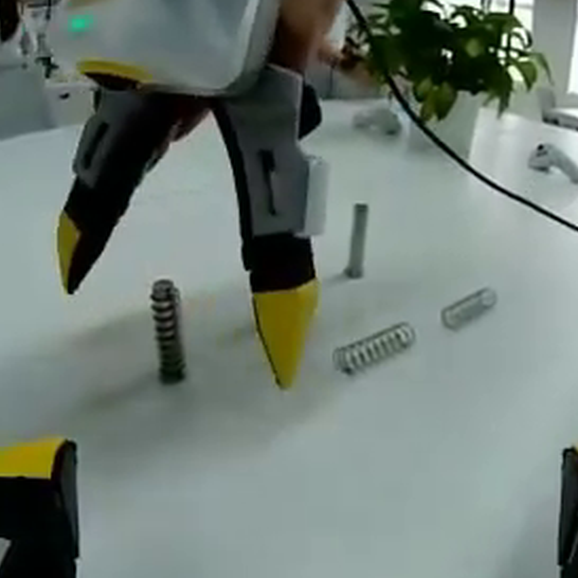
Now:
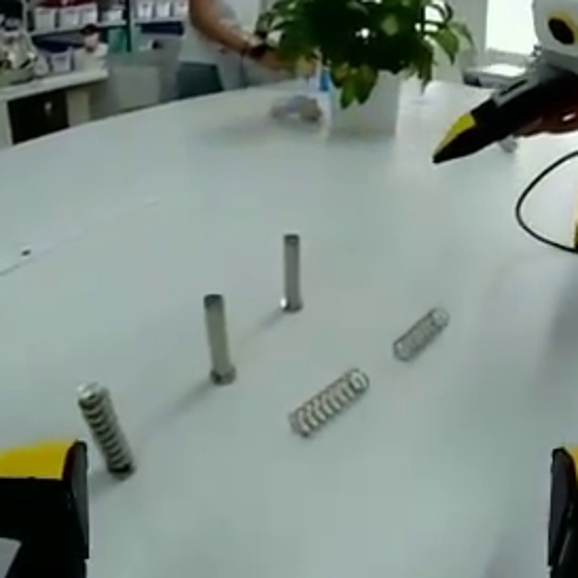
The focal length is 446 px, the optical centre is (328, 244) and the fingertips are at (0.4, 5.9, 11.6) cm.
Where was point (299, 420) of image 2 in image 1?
[346, 358]
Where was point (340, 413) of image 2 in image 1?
[385, 360]
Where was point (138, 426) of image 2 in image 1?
[195, 344]
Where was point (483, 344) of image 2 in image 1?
[526, 324]
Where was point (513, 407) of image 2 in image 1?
[546, 383]
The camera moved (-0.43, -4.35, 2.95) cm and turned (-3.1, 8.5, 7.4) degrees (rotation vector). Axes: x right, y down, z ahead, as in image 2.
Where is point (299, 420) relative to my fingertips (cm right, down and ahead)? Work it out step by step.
In image 1: (346, 358)
Lens distortion: too large to triangulate
Depth by eye: about 22.6 cm
Right of the camera: about -1.5 cm
Down from the camera: about 9.4 cm
Offset = (right, down, depth) - fingertips = (-1.5, 9.4, 22.6) - (0.4, 5.9, 11.6) = (-1.9, 3.5, 11.0) cm
Between the fingers? no
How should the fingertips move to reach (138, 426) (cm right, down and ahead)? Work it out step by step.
In image 1: (195, 344)
Lens distortion: too large to triangulate
Depth by eye: about 22.0 cm
Right of the camera: about -10.7 cm
Down from the camera: about 10.3 cm
Offset = (right, down, depth) - fingertips = (-10.7, 10.3, 22.0) - (0.4, 5.9, 11.6) = (-11.1, 4.4, 10.4) cm
Between the fingers? no
